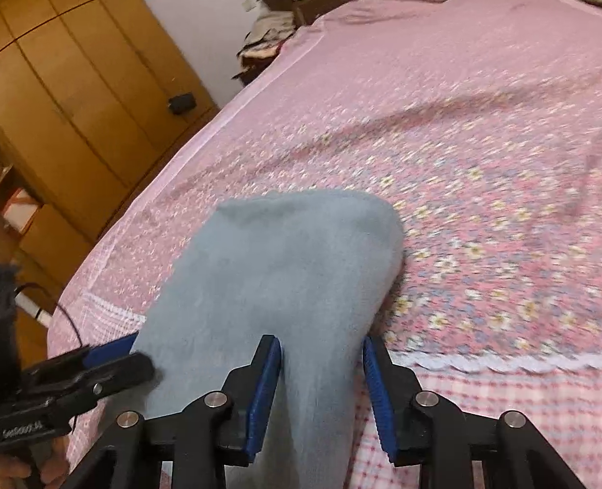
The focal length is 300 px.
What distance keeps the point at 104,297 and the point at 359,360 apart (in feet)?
1.34

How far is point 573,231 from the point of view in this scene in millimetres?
119

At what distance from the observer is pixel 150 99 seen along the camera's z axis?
1.99 meters

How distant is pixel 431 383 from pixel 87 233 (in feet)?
6.83

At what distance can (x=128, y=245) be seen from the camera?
1.449ft

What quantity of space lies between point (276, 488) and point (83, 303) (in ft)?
1.60

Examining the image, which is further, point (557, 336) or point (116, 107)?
point (116, 107)

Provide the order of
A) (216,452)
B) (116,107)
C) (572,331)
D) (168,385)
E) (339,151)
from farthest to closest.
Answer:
1. (116,107)
2. (339,151)
3. (168,385)
4. (572,331)
5. (216,452)

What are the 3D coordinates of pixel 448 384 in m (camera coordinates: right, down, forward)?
(0.068, 0.064, 0.115)

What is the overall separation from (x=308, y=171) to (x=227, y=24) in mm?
2559

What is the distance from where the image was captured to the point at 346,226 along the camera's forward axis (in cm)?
16.0

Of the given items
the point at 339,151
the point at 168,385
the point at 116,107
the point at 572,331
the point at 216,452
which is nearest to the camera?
the point at 216,452

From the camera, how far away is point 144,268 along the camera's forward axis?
1.158ft

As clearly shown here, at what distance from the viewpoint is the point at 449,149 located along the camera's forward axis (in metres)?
0.20

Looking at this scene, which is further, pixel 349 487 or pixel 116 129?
pixel 116 129

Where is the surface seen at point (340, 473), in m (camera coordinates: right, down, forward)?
(0.016, 0.098, 0.100)

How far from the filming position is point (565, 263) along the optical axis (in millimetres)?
114

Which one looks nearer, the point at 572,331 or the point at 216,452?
the point at 216,452

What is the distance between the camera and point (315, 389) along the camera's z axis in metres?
0.11

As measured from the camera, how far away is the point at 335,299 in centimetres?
13.6

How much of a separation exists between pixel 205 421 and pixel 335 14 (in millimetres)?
2035

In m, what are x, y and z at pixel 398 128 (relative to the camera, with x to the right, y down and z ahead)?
(0.088, -0.109, 0.254)

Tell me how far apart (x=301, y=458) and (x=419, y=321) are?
89mm
